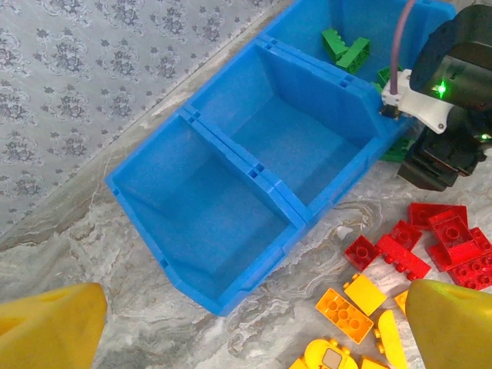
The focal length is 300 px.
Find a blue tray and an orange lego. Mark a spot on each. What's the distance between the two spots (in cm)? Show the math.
Blue tray: pixel (289, 168), depth ≈ 46.8 cm
Orange lego: pixel (334, 307), depth ≈ 37.8 cm
Difference across the image ≈ 18.4 cm
Depth difference = 46.8 - 37.8 = 9.0 cm
Total distance = sqrt(difference across the image^2 + depth difference^2) = sqrt(18.4^2 + 9.0^2) = 20.5 cm
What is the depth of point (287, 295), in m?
0.413
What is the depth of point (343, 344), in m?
0.374
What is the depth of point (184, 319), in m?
0.437
